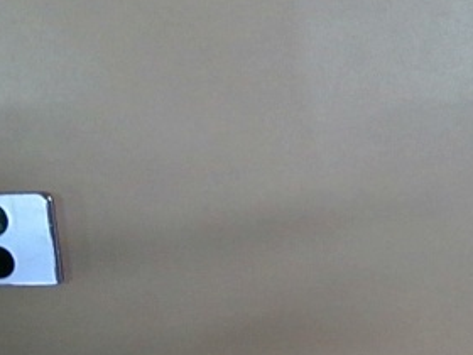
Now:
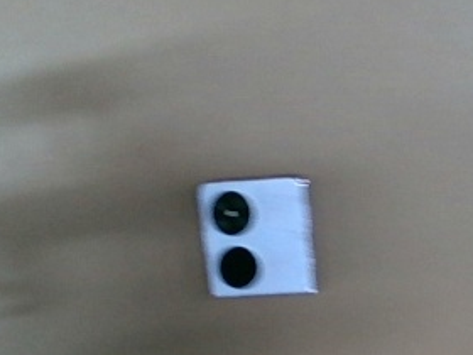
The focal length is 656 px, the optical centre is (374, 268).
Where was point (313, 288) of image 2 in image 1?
[58, 280]
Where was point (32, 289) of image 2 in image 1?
out of view
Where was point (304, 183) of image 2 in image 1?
[48, 199]
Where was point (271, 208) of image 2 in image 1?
[20, 217]
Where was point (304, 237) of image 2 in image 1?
[48, 240]
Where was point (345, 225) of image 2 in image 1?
[84, 233]
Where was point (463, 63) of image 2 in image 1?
[167, 114]
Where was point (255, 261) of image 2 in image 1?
[11, 257]
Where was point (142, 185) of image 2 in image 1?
out of view
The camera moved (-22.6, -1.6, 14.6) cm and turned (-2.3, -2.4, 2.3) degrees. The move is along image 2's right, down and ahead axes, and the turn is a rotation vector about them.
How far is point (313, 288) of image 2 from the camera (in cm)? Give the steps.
Same point in image 1: (58, 280)
Lens distortion: small
Corrected for the turn = (58, 280) rotated by (2.3, 2.4, -2.3) degrees = (91, 266)
Parallax in x = 91 - 313 = -222 px
Pixels from centre = 91 - 374 = -283 px
Depth = (focal length × move right - pixels from centre × move ahead) / parallax = (656 × (-22.6) - (-283) × 14.6) / (-222) = (-14825.6 - (-4131.8)) / (-222) = -10693.8 / (-222) = 48.2 cm
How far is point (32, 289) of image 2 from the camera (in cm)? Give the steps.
Same point in image 1: out of view, so can't triangulate
Estimated depth ≈ 49.9 cm
